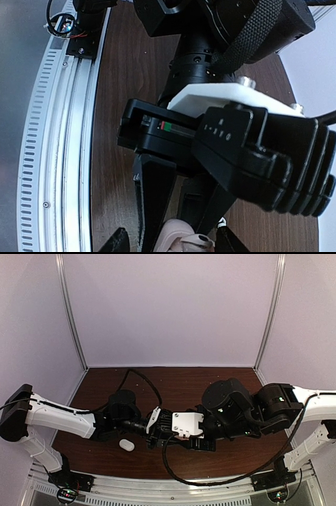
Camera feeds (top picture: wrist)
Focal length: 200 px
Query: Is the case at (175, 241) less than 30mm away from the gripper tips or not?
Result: yes
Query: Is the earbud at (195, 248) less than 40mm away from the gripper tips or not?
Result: yes
